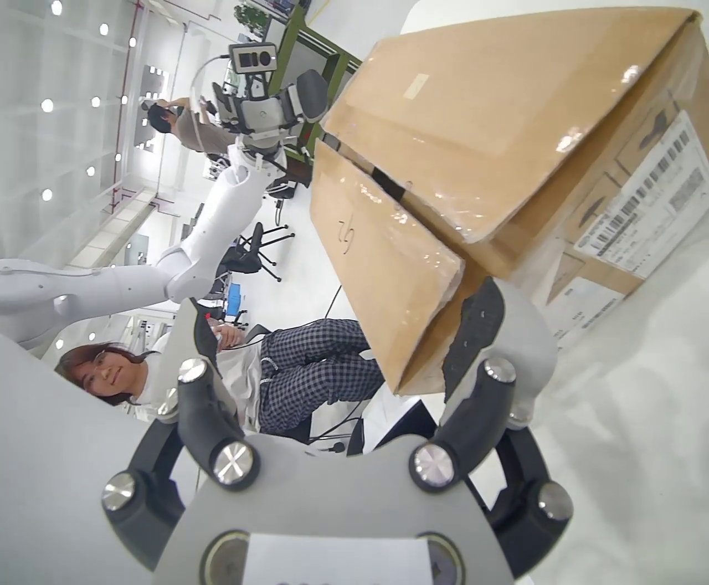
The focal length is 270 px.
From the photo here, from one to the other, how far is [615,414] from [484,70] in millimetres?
269

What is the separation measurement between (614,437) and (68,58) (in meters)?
6.706

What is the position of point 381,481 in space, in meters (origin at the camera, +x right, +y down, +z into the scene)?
(0.009, 0.040, 0.052)

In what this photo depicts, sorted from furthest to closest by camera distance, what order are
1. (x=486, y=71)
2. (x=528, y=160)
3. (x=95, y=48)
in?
(x=95, y=48) → (x=486, y=71) → (x=528, y=160)

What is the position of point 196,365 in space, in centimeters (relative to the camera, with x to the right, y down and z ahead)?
(-4.5, 2.6, 8.4)

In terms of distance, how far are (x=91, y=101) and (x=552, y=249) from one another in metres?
6.948

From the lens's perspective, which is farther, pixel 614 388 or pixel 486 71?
pixel 614 388

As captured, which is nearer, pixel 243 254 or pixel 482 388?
pixel 482 388

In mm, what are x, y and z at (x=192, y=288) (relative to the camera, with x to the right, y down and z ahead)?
(-315, 12, 568)

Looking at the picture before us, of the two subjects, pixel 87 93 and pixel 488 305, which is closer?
pixel 488 305

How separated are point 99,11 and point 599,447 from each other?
7.284 meters

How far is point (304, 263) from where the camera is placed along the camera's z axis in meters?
2.648

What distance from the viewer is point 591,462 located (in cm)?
19.6

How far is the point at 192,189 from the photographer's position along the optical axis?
5338 mm

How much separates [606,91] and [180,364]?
0.599 feet

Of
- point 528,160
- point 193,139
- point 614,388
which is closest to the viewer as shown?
point 528,160

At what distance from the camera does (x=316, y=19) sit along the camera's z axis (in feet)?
12.533

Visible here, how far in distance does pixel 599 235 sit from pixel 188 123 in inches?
92.62

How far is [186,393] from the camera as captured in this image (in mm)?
73

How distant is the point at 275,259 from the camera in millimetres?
3581

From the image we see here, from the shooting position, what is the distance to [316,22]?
3.824m

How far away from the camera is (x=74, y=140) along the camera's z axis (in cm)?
426.2

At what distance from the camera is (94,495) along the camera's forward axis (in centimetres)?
24.9
